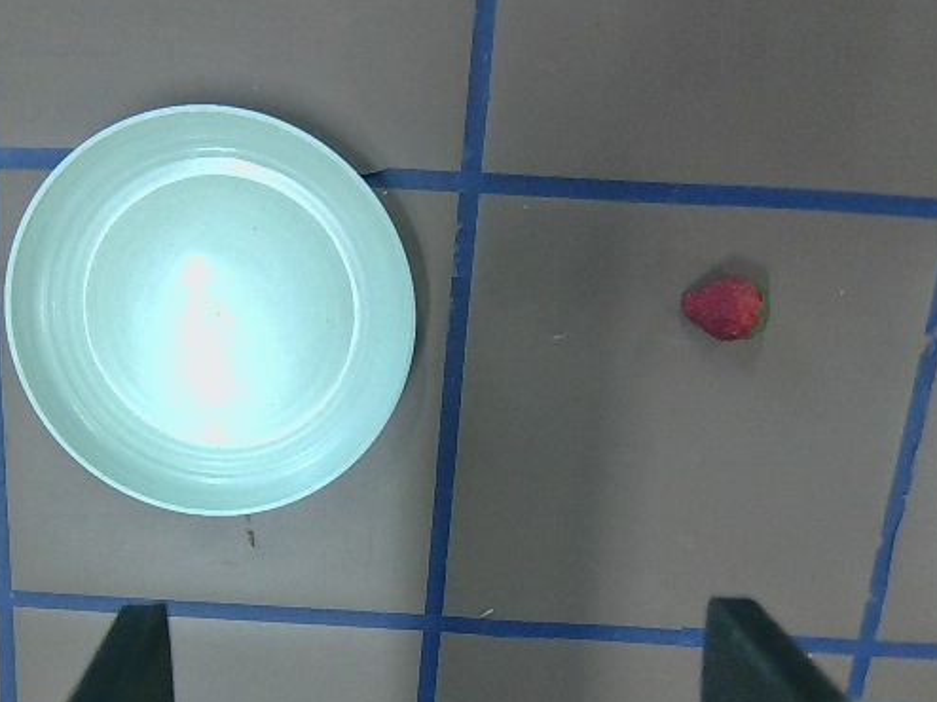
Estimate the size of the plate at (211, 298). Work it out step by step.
True span ≈ 19.6 cm
Edge pixels: (11, 260), (410, 359)
Span in pixels = √((410 − 11)² + (359 − 260)²) = 411 px
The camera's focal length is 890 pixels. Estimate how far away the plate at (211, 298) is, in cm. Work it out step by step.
Distance = focal length × true span ÷ span in pixels = 890 × 19.6 ÷ 411 = 42.4 cm
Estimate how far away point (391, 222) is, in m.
0.414
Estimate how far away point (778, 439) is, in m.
0.460
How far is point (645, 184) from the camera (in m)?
0.430
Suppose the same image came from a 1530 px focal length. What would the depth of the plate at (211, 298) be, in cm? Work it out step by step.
Distance = focal length × true span ÷ span in pixels = 1530 × 19.6 ÷ 411 = 73.0 cm
